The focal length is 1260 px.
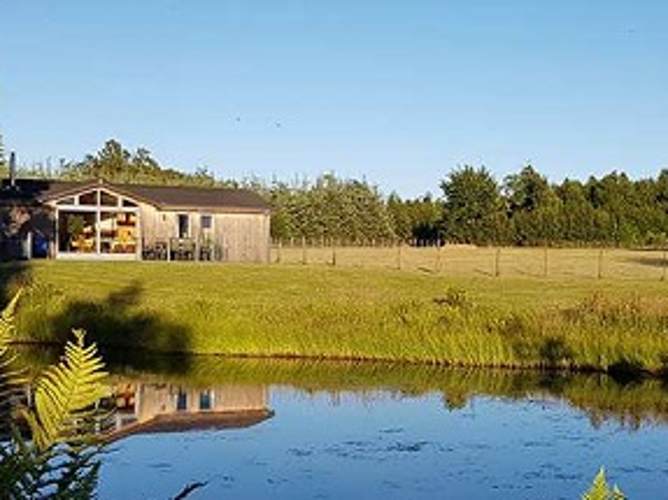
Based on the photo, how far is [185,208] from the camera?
4730 cm

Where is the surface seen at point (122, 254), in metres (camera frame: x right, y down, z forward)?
(-7.51, 0.17, 46.16)

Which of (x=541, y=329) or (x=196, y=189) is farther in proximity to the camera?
(x=196, y=189)

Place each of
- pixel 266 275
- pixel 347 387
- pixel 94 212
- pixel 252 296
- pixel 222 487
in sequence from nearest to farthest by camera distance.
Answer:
pixel 222 487
pixel 347 387
pixel 252 296
pixel 266 275
pixel 94 212

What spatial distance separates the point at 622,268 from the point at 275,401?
3206cm

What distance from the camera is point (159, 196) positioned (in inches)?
1886

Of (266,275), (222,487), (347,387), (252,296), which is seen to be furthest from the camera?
(266,275)

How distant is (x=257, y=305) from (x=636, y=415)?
11.5 m

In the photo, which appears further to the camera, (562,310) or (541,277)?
(541,277)

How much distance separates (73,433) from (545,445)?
15.8 meters

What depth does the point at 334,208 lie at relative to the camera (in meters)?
78.4

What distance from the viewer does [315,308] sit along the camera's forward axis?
28.1 meters

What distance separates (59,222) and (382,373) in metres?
26.2

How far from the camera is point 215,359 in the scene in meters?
25.7

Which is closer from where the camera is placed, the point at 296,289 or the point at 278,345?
the point at 278,345

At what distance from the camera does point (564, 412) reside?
1927cm

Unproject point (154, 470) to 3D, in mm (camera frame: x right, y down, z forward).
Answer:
(-2118, 2632, 15342)

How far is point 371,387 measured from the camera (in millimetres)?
21939

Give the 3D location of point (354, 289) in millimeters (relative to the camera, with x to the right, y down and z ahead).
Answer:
(587, 1098, 35186)

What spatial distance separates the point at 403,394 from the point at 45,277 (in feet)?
56.2

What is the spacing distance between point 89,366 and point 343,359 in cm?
2415

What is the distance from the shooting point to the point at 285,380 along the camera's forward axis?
22863mm

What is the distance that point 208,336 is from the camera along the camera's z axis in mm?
26811
